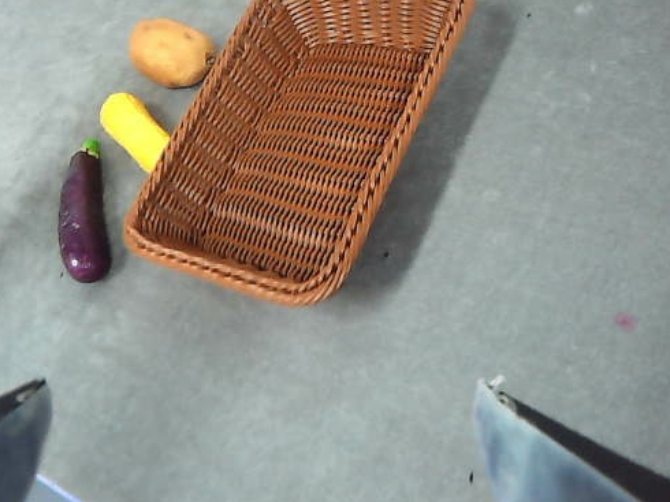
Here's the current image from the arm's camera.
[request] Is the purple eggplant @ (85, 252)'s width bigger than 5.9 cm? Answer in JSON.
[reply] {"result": false}
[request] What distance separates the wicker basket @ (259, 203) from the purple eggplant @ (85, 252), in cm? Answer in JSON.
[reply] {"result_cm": 15.4}
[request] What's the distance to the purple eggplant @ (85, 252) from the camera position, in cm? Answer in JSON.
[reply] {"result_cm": 52.4}
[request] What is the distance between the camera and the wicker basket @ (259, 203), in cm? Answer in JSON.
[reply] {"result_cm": 51.5}
